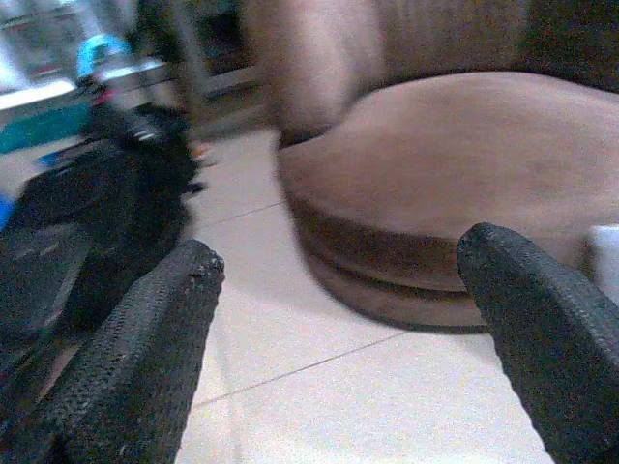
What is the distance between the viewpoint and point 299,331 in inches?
36.16

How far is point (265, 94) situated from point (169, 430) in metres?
0.754

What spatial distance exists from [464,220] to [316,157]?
311mm

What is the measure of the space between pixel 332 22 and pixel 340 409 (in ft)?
2.533

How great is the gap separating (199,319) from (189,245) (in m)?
0.022

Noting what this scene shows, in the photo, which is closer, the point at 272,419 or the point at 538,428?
the point at 538,428

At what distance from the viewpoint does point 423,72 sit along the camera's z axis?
3.045 feet

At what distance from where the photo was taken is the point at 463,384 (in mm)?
786

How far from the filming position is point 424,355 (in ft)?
2.758

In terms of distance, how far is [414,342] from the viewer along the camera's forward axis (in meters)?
0.863

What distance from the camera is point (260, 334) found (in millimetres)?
924

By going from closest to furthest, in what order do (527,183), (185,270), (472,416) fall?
1. (185,270)
2. (527,183)
3. (472,416)

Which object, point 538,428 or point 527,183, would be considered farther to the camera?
point 527,183

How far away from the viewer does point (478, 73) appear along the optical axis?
0.918 meters

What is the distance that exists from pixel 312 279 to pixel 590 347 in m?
0.963

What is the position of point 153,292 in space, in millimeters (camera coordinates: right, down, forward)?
(-30, 11, 74)

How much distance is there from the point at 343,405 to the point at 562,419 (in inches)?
30.82

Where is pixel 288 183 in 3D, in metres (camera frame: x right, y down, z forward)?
(-0.047, -0.098, 0.790)

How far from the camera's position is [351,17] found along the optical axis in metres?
0.823

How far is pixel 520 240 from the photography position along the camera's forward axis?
8.6cm

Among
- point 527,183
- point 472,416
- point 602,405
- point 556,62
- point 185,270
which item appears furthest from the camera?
point 556,62

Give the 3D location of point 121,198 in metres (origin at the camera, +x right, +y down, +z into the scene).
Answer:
(-0.472, -0.083, 0.977)

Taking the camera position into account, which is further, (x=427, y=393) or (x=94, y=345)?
(x=427, y=393)
